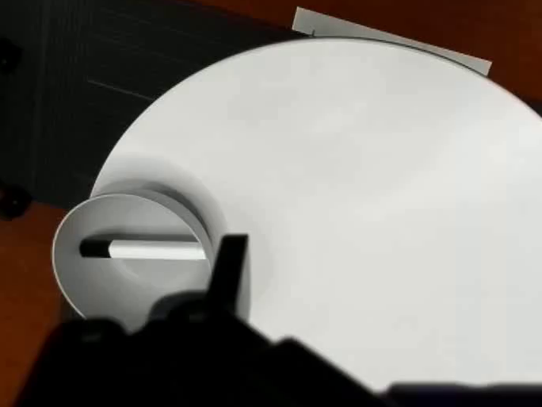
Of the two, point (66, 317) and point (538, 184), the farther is point (66, 317).
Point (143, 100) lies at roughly 4.7 ft from the camera.
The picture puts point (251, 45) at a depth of 4.4 ft.
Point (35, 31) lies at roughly 4.6 ft from the camera.
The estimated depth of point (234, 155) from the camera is 2.0 ft.
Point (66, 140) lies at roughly 5.0 ft from the camera.
